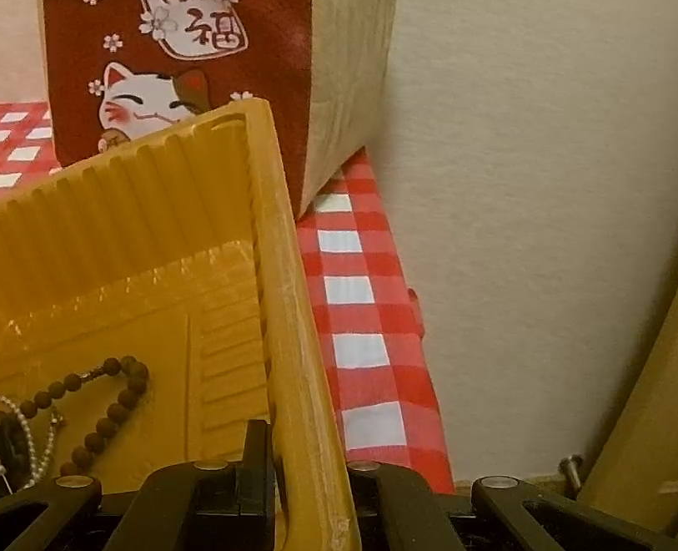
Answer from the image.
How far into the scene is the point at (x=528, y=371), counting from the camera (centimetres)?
88.7
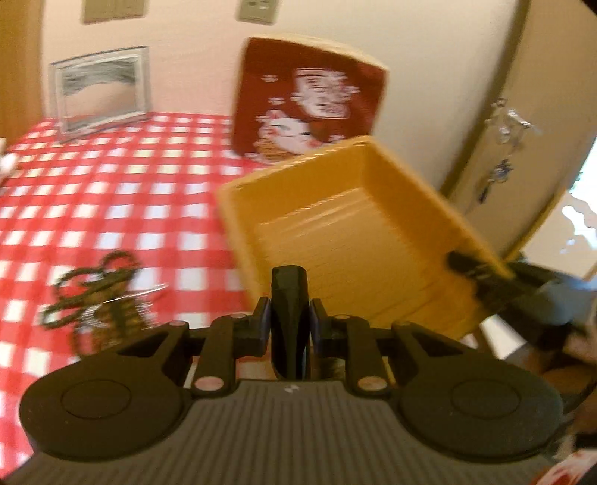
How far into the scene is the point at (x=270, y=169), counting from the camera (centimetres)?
31.5
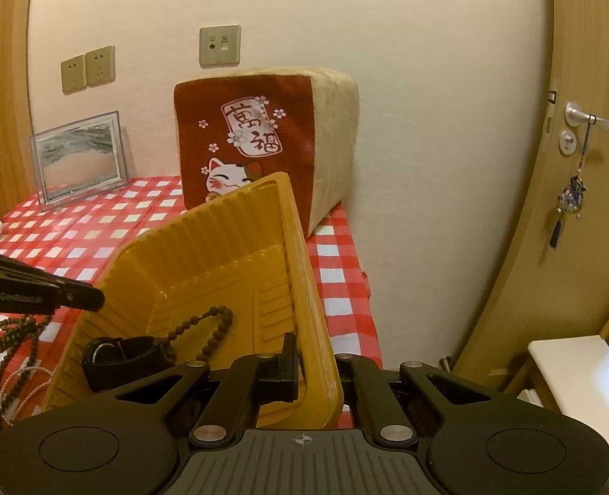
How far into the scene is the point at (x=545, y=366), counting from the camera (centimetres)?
58.8
